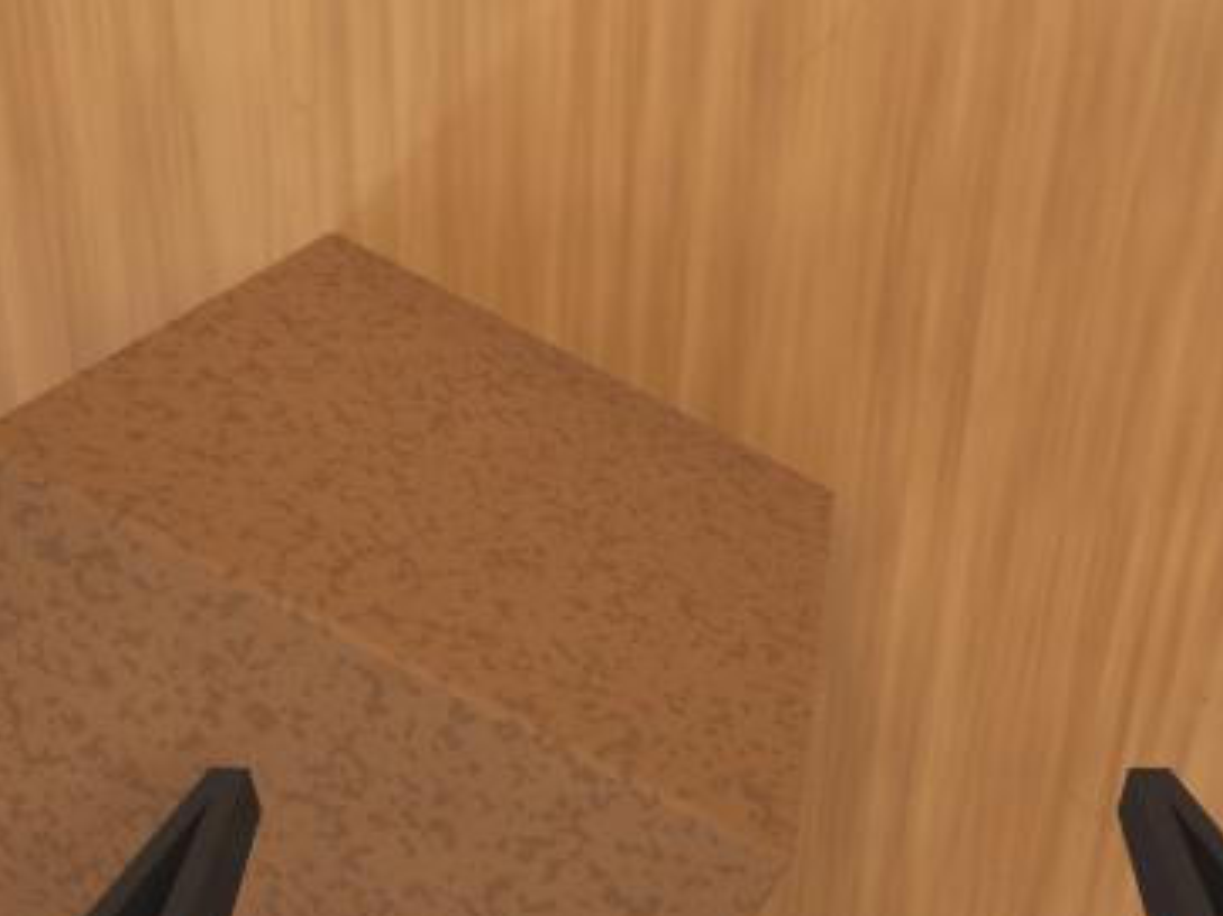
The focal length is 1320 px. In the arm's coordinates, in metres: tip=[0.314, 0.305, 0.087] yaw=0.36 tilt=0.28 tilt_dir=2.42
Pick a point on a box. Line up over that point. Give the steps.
Box: pixel (412, 712)
Spot straight below the gripper: (771, 431)
Gap right in the picture ~ -0.028 m
Gap up in the picture ~ 0.005 m, ignoring height (the point only appears below the landing spot because of the viewpoint)
Picture right, in the arm's axes = (cos(yaw), sin(yaw)) = (cos(0.36), sin(0.36)) = (0.936, 0.352)
Picture up, in the arm's axes = (-sin(yaw), cos(yaw)) = (-0.352, 0.936)
Move = gap right * picture right + gap up * picture up = -0.028 * (0.936, 0.352) + 0.005 * (-0.352, 0.936) = (-0.028, -0.005) m
New position = tip + move = (0.314, 0.305) + (-0.028, -0.005) = (0.286, 0.300) m
Distance to move = sqrt((-0.028)**2 + (-0.005)**2) = 0.028 m
Already lined up (within 0.02 m)? 0.028 >= 0.02, so no
